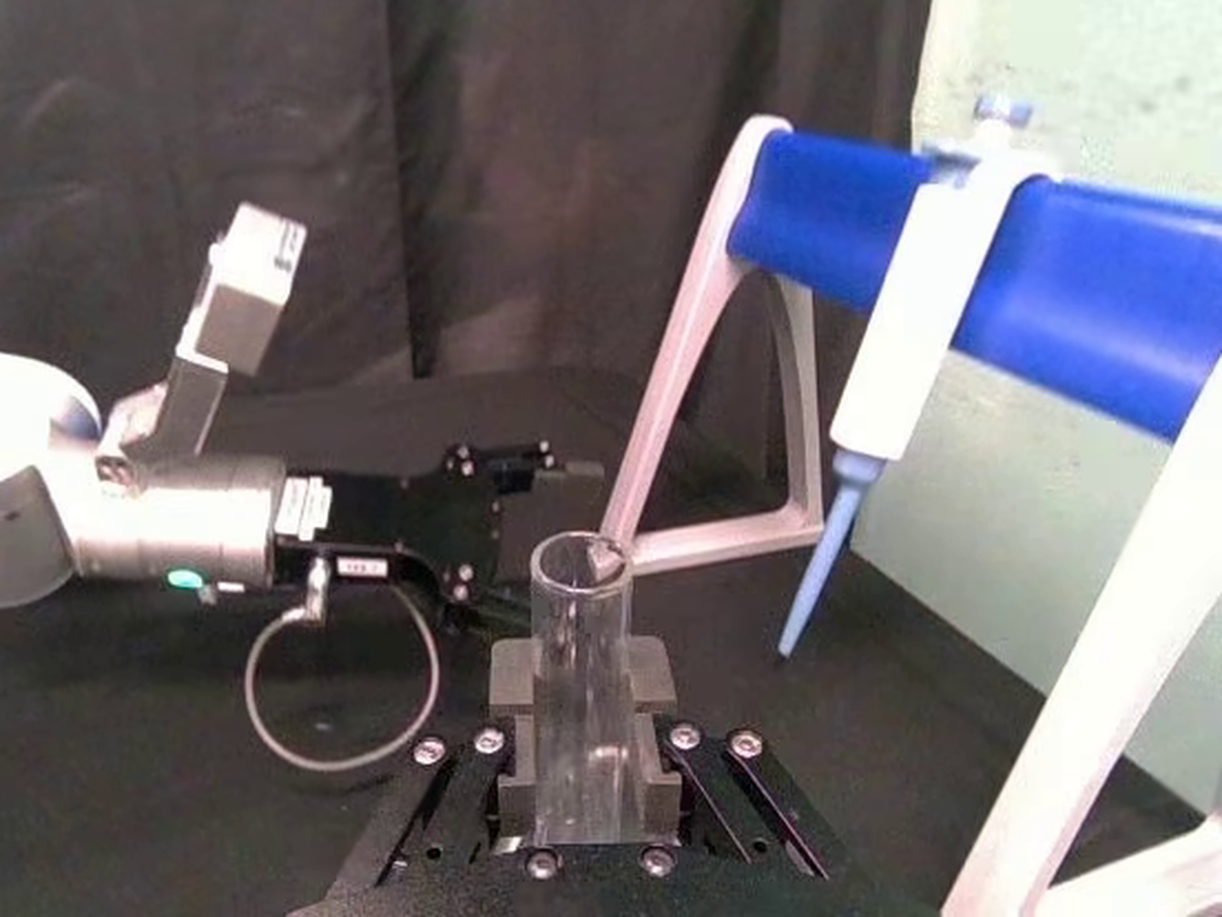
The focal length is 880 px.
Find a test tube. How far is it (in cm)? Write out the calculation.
Location: (581, 572)
Endpoints: (534, 687), (629, 687)
Size in the image = 629 - 534 = 95 px
Real size: about 1.5 cm
Depth = focal length * real size / size in the image = 880 * 1.5 / 95 = 13.9 cm
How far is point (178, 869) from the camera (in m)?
0.350
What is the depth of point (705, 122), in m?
0.818
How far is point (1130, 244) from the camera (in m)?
0.280
